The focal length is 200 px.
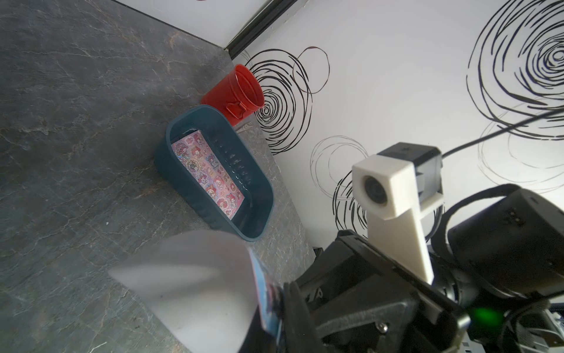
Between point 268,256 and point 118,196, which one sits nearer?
point 118,196

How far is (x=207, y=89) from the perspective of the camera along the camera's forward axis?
49.7 centimetres

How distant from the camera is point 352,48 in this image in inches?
21.57

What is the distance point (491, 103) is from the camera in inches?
18.26

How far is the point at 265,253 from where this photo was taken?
47.9 cm

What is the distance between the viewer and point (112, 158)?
27.5 centimetres

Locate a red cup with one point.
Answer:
(241, 88)

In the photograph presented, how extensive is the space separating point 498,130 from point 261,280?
673 millimetres

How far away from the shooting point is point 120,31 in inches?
13.69

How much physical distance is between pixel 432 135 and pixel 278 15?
545 millimetres

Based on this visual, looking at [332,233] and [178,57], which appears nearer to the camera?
[178,57]

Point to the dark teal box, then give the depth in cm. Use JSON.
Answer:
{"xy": [183, 189], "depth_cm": 32.2}

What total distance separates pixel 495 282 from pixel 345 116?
1.710 feet

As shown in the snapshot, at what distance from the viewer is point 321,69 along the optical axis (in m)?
0.595

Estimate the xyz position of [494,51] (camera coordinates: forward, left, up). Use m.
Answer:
(0.440, -0.481, 0.266)

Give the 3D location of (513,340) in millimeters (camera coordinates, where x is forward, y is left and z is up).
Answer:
(166, -197, -128)

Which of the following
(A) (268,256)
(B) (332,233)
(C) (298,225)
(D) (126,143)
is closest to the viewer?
(D) (126,143)

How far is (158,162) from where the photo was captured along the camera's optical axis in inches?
12.25

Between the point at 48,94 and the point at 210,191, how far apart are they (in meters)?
0.241
